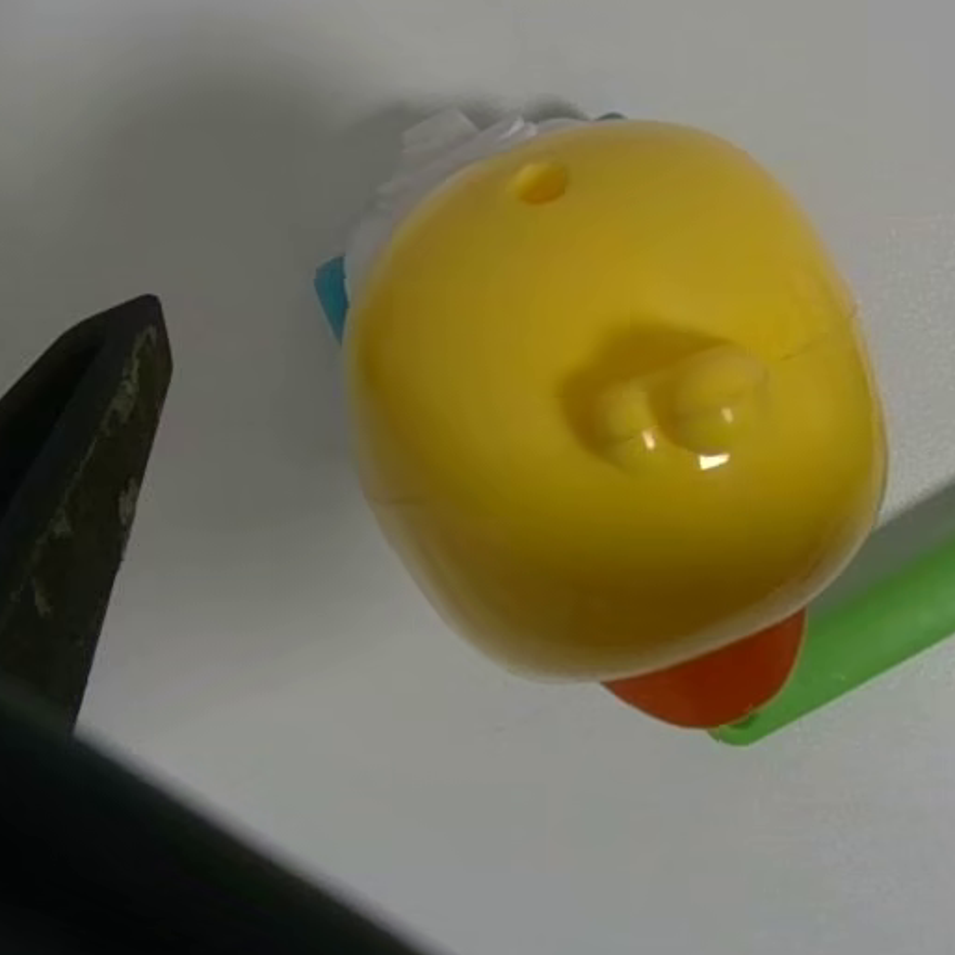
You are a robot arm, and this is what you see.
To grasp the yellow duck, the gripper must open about 4.8 centimetres.
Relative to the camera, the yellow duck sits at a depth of 8.7 centimetres.
